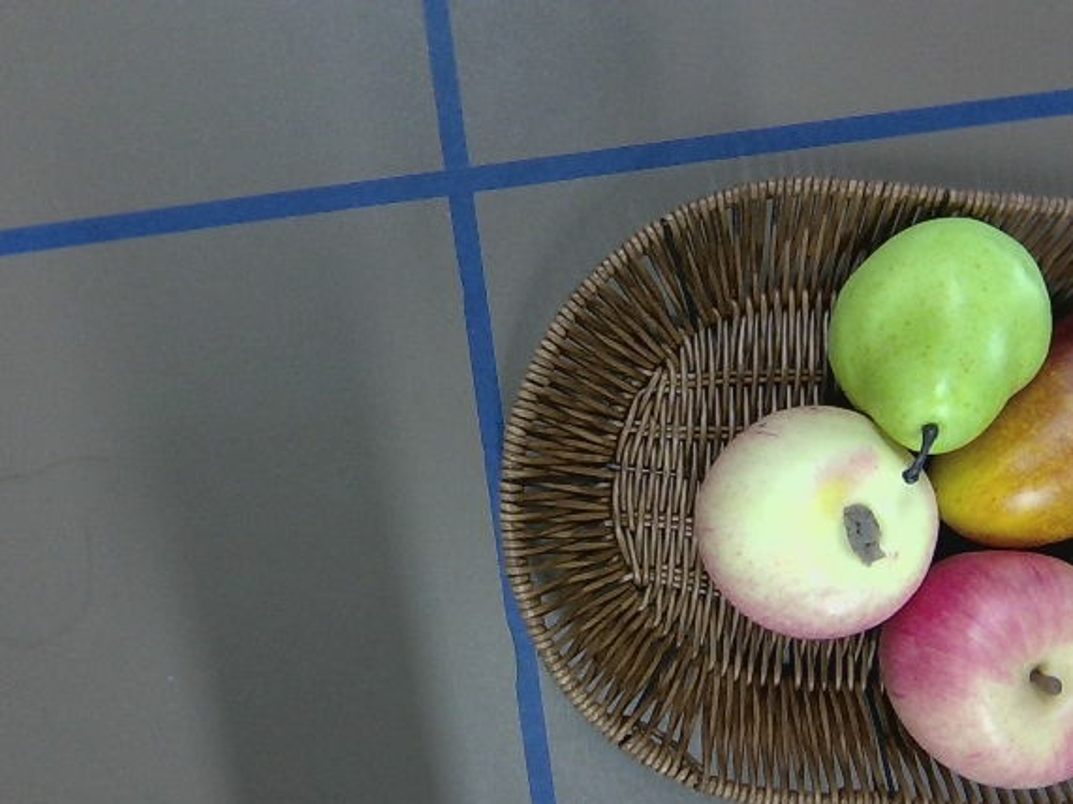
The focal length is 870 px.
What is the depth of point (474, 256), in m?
0.353
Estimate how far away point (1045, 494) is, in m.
0.288
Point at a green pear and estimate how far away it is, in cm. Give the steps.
Location: (938, 329)
Edges: (860, 408), (1022, 246)
Size in the image = sqrt((1022 - 860)^2 + (408 - 246)^2) = 229 px
Real size: about 7.5 cm
Depth = focal length * real size / size in the image = 870 * 7.5 / 229 = 28.5 cm
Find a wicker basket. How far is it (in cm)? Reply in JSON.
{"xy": [692, 337], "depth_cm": 34.8}
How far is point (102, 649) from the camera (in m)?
0.357
